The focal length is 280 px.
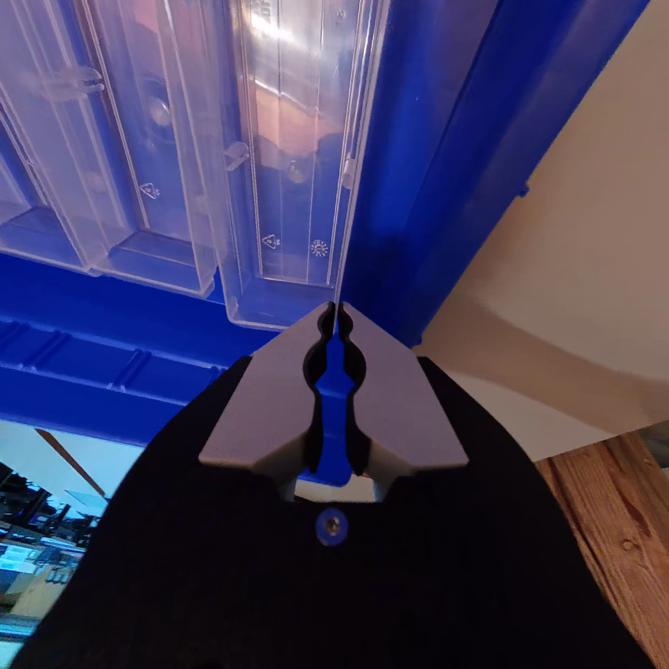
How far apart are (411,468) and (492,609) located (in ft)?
0.083

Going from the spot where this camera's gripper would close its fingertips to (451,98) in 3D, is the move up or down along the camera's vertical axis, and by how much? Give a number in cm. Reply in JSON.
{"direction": "up", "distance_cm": 7.7}

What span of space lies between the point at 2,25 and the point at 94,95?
3.1 cm

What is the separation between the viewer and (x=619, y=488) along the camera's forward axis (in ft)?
1.648

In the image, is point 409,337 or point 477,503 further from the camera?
point 409,337

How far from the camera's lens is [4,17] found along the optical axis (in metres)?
0.089

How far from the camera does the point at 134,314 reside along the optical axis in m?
0.183

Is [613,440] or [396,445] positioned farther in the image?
[613,440]

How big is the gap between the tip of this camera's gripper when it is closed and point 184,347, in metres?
0.100

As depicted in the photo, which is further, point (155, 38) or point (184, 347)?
point (184, 347)

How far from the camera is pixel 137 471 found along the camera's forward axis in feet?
0.203

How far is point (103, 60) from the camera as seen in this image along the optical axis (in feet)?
0.368

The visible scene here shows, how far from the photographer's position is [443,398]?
0.266 ft

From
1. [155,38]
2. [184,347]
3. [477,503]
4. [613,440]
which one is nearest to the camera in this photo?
[477,503]

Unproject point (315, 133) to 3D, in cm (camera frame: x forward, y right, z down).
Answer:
(12.2, -0.8, -8.7)

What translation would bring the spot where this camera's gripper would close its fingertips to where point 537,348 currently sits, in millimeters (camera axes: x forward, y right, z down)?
(49, 145, 25)

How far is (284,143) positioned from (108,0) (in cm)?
7.2

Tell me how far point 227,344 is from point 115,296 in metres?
0.083

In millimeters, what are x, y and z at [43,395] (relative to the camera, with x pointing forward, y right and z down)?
(146, -152, 32)

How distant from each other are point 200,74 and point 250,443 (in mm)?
128

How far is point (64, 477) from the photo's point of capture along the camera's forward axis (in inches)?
24.30

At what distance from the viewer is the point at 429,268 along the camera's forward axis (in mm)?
112

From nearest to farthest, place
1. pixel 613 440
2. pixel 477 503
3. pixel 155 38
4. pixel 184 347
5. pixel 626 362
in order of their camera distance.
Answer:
pixel 477 503
pixel 155 38
pixel 184 347
pixel 626 362
pixel 613 440

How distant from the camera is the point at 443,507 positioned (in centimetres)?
5.6

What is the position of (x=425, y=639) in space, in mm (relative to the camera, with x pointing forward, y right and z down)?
(38, 12, 42)

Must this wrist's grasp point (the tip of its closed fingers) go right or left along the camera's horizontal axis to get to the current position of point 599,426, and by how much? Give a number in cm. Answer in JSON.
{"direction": "right", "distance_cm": 24.6}

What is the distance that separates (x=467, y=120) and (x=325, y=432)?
158 millimetres
